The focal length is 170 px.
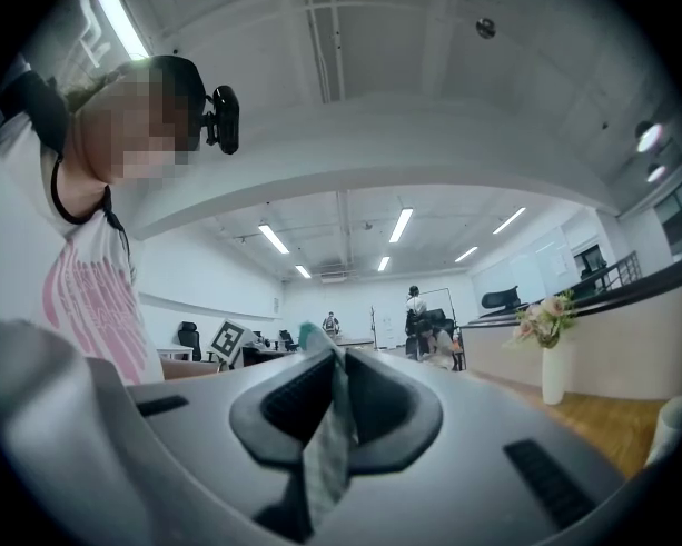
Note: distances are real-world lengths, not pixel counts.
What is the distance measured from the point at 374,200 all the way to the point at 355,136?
216.9cm

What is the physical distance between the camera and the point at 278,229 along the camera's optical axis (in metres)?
3.76

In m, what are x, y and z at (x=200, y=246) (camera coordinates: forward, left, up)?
(2.802, 2.872, 0.518)

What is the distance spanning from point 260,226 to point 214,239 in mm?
1474

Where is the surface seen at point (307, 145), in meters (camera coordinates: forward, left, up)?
(1.221, 0.292, 1.117)

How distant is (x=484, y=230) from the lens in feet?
13.64

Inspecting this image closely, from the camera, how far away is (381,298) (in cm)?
556.9

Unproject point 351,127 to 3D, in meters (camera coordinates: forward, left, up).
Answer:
(1.259, -0.097, 1.372)

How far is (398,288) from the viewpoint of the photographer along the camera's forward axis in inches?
220.07

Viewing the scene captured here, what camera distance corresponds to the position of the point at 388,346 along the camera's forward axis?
16.938 feet

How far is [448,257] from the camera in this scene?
17.677 feet

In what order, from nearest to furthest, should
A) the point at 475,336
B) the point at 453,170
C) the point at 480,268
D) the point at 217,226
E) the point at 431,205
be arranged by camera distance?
1. the point at 475,336
2. the point at 453,170
3. the point at 217,226
4. the point at 431,205
5. the point at 480,268

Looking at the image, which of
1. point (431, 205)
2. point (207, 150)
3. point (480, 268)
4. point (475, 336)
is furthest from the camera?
point (480, 268)

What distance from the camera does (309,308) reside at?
5705 millimetres

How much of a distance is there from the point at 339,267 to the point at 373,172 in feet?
15.78

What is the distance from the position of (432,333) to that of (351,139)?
209.3 centimetres

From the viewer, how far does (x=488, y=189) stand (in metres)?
2.76

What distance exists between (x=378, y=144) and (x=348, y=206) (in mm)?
2215

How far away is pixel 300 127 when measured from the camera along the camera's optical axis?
131.7cm

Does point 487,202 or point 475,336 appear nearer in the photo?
point 475,336

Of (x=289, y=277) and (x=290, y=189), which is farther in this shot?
(x=289, y=277)

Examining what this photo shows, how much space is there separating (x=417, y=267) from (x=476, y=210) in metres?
2.70

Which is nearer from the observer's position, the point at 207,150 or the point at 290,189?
the point at 290,189
